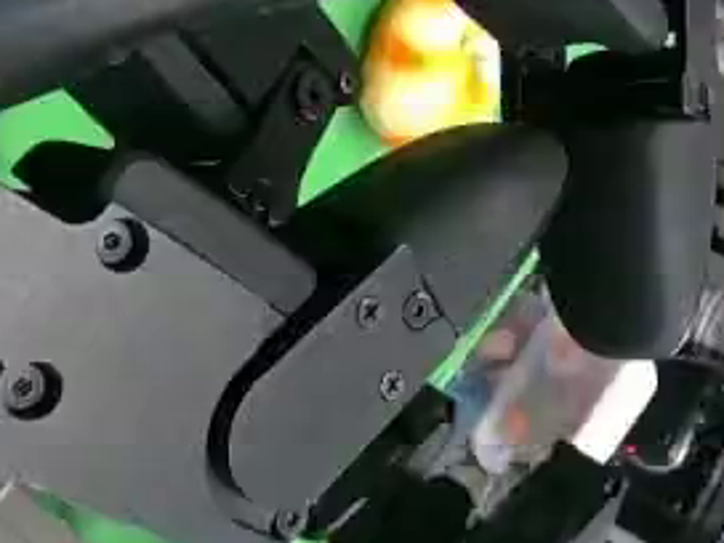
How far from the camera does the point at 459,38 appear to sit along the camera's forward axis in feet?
1.723

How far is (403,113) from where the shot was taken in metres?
0.527

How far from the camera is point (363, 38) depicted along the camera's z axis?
52.3 cm

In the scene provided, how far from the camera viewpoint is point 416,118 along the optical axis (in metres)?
0.529
